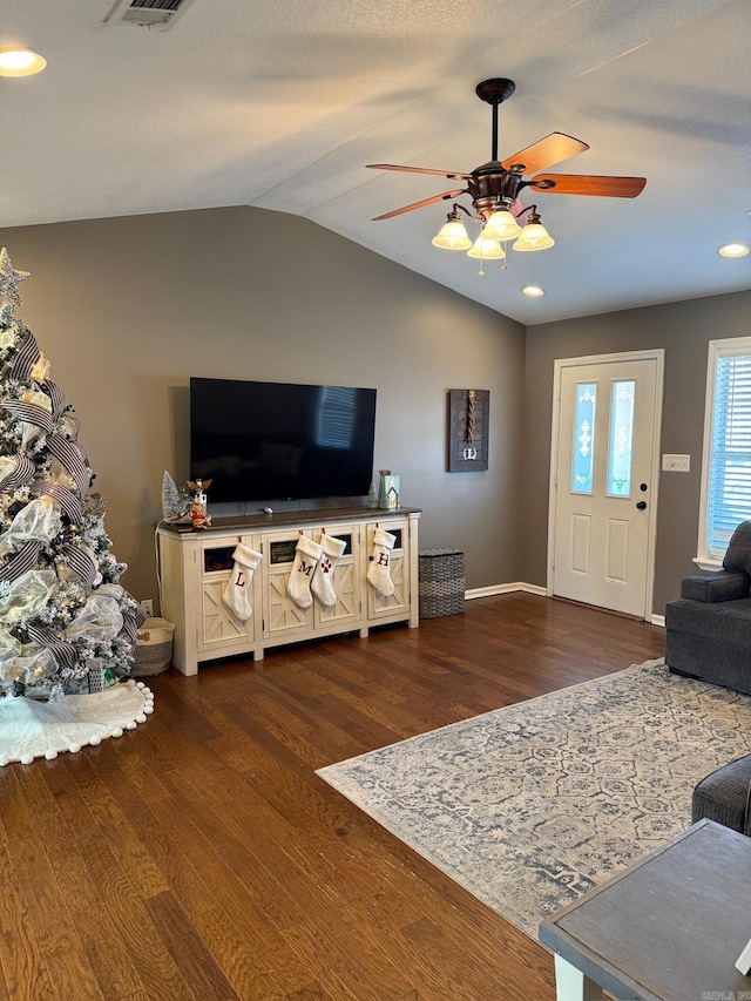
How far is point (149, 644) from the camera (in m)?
4.070
